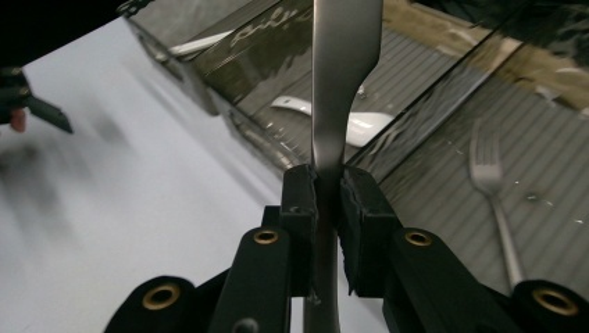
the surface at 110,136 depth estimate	13 inches
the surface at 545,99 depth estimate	11 inches
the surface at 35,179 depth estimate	13 inches
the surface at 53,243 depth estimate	11 inches
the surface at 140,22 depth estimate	14 inches
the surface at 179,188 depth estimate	11 inches
